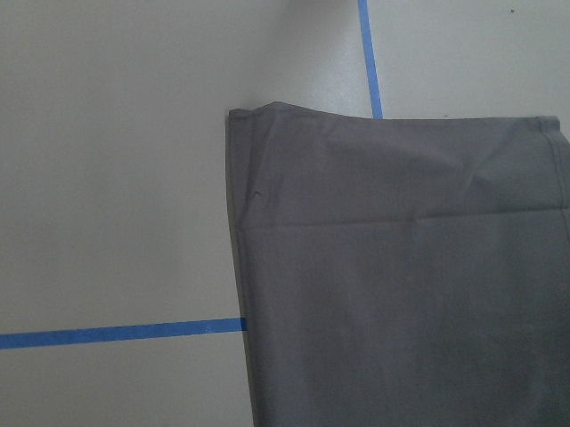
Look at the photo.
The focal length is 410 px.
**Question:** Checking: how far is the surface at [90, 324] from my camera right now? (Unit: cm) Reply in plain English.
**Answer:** Measured from the camera, the surface at [90, 324] is 30.1 cm away.

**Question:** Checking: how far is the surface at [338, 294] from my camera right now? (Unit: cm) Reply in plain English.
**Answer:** Measured from the camera, the surface at [338, 294] is 34.3 cm away.

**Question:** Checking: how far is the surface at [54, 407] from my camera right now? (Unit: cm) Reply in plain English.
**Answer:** Measured from the camera, the surface at [54, 407] is 28.3 cm away.

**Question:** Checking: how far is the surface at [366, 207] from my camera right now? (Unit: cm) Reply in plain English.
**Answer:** Measured from the camera, the surface at [366, 207] is 37.0 cm away.

